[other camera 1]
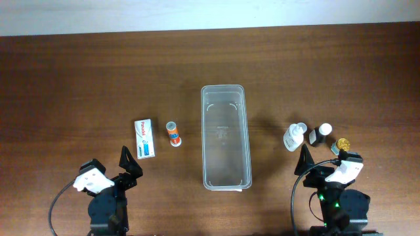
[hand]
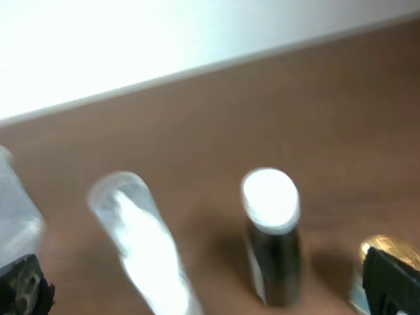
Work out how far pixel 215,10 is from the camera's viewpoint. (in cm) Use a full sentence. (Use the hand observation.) The camera is separated from pixel 215,10 by 54.7 cm.
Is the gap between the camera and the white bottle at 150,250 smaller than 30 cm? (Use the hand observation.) yes
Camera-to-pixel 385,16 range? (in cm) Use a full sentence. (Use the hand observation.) The camera depth at pixel 385,16 is 60.7 cm.
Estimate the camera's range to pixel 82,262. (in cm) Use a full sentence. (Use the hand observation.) Judging by eye, pixel 82,262 is 30.4 cm from the camera.
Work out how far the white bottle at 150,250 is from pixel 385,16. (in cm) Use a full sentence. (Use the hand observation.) A string stretched from the white bottle at 150,250 to pixel 385,16 would measure 65.7 cm.
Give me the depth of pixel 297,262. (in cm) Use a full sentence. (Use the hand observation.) The estimated depth of pixel 297,262 from the camera is 21.2 cm.
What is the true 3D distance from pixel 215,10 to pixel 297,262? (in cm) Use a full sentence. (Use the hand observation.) Pixel 297,262 lies at a distance from pixel 215,10 of about 47.3 cm.
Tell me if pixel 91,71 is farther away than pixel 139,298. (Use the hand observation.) yes
